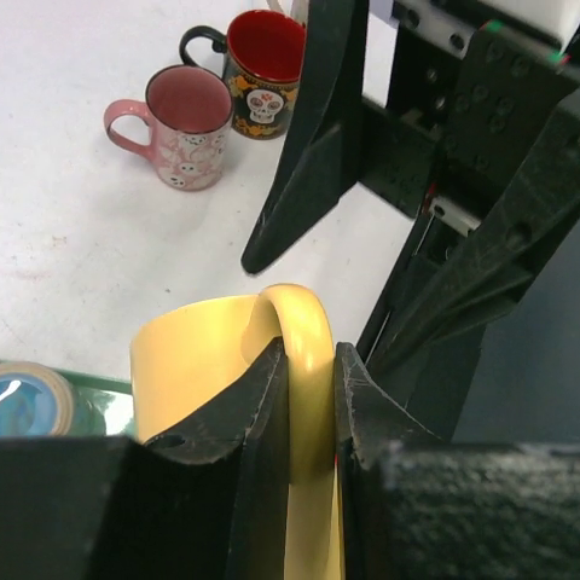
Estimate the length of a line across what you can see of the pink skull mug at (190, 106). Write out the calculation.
Physical span: about 11.9 cm
Edge pixels: (149, 160), (216, 75)
Span in the image = sqrt((216 - 149)^2 + (160 - 75)^2) = 108 px
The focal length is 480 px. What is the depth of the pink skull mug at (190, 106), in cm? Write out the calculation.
Depth = focal length * physical span / span in the image = 480 * 11.9 / 108 = 52.9 cm
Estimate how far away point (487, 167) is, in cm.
18.1
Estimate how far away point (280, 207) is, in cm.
20.2
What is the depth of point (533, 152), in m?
0.146
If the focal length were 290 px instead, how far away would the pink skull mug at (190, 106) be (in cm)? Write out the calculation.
Depth = focal length * physical span / span in the image = 290 * 11.9 / 108 = 32.0 cm
